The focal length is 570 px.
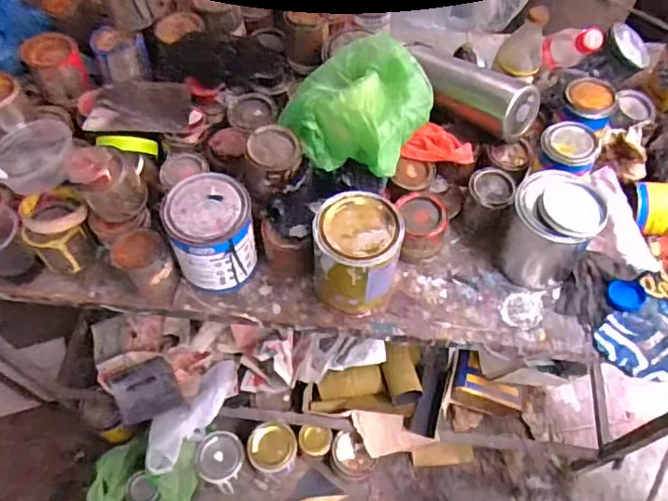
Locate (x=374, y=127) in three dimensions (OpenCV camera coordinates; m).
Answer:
(0.048, -0.148, 0.693)

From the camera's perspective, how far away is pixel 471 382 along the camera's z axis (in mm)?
1334

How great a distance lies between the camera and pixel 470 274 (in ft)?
2.568

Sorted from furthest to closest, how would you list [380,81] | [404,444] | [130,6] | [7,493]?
1. [7,493]
2. [404,444]
3. [130,6]
4. [380,81]

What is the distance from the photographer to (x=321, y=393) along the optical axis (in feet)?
4.088

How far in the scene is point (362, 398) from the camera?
1.223m

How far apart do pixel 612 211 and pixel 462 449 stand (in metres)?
0.790

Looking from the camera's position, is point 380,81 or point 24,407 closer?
point 380,81

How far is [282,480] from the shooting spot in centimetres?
133.3

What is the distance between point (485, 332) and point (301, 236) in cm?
26.9

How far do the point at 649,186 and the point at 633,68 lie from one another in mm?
199

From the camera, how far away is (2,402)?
143.7 centimetres

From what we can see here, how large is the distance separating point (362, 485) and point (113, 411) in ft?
1.919

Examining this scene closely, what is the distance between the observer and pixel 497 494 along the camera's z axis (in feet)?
4.369

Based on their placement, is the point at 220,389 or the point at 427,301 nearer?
the point at 427,301

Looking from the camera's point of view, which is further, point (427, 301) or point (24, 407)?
point (24, 407)

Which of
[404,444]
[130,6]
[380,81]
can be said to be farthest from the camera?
[404,444]

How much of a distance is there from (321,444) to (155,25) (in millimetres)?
901

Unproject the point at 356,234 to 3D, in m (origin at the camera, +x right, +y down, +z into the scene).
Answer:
(0.026, -0.019, 0.663)

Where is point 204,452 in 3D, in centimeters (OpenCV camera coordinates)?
(-28.1, 43.8, 124.4)

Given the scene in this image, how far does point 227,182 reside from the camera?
2.326 feet

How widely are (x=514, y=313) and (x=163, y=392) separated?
0.758m

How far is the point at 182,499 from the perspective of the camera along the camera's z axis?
3.926 ft
